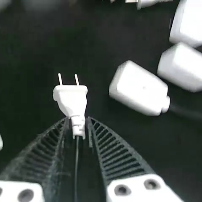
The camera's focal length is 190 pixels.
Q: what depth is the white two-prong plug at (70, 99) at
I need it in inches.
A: 5.0in.
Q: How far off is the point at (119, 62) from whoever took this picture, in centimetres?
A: 19.0cm.
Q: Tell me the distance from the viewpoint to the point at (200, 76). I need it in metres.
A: 0.182m.
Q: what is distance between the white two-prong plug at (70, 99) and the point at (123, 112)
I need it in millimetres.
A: 72mm.
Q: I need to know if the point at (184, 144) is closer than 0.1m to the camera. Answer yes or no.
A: No.
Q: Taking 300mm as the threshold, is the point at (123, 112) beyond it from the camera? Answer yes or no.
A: No.
